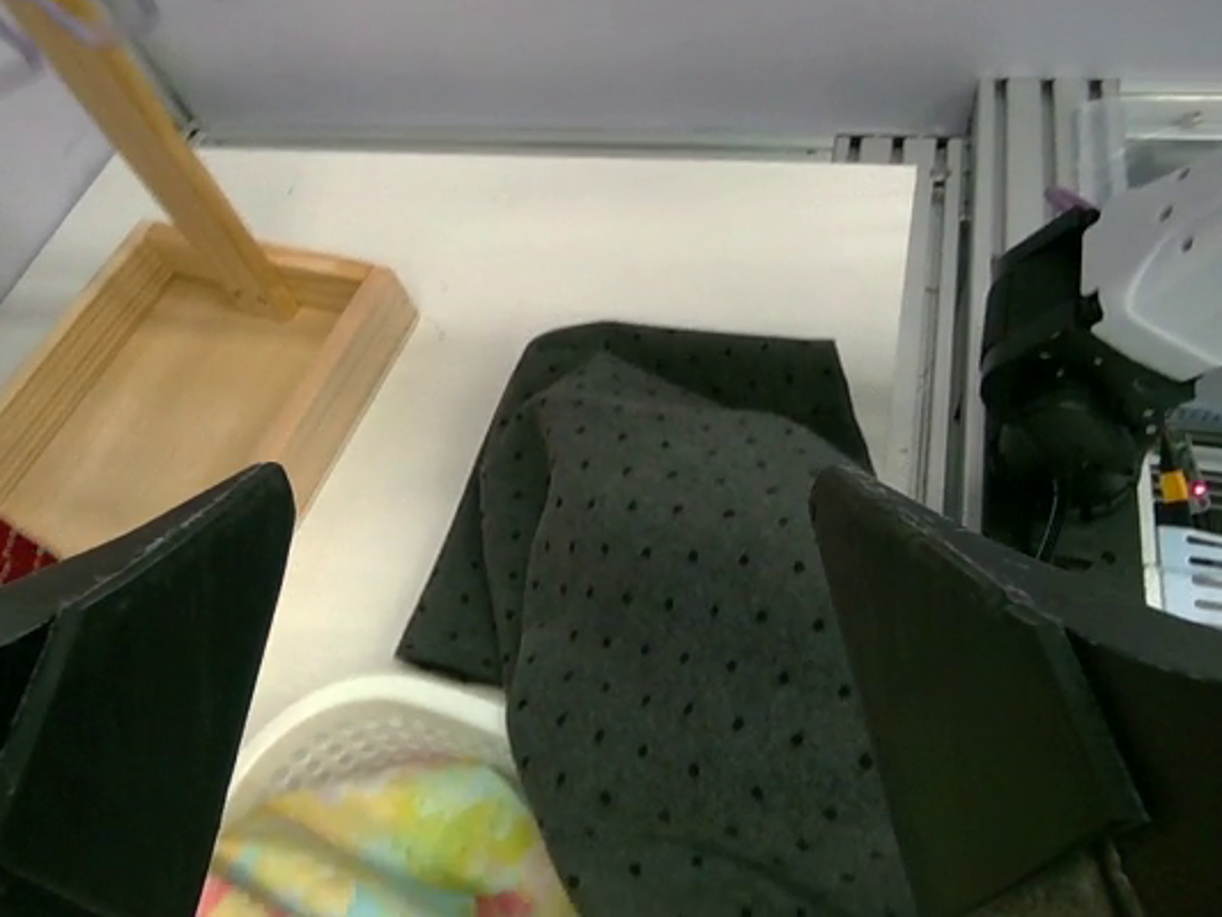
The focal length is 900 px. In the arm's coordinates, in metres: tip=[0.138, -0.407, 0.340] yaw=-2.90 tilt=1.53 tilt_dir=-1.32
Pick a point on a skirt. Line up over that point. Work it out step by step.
Skirt: pixel (717, 623)
Spot straight below the gripper: (684, 779)
Offset right in the image ≈ 0.015 m
Offset up in the image ≈ 0.053 m
Image right, in the arm's axes = (cos(yaw), sin(yaw)) = (cos(-2.90), sin(-2.90)) = (-0.971, -0.239)
Image up, in the arm's axes = (-sin(yaw), cos(yaw)) = (0.239, -0.971)
Move = offset right × image right + offset up × image up = 0.015 × (-0.971, -0.239) + 0.053 × (0.239, -0.971) = (-0.002, -0.055) m
Target = tip + move = (0.138, -0.407) + (-0.002, -0.055) = (0.136, -0.462) m
Length of the move = √((-0.002)² + (-0.055)²) = 0.055 m
Lined up before the move (within 0.02 m)? 0.055 ≥ 0.02, so no
